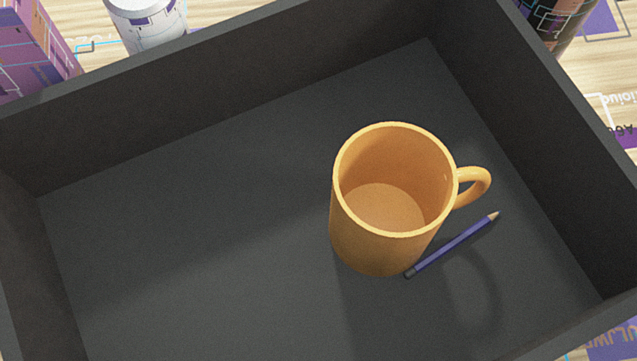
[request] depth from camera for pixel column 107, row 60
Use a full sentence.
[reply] Pixel column 107, row 60 is at a depth of 55.0 cm.
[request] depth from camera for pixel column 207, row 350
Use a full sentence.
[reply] Pixel column 207, row 350 is at a depth of 44.8 cm.
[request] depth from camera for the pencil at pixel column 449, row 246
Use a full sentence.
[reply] The pencil at pixel column 449, row 246 is at a depth of 47.5 cm.
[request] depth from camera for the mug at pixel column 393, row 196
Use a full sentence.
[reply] The mug at pixel column 393, row 196 is at a depth of 49.4 cm.
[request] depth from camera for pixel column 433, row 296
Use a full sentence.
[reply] Pixel column 433, row 296 is at a depth of 46.6 cm.
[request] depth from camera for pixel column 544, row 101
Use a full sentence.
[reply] Pixel column 544, row 101 is at a depth of 43.0 cm.
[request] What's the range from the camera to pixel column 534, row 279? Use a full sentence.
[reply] Pixel column 534, row 279 lies at roughly 47.2 cm from the camera.
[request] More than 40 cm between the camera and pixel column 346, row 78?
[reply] Yep
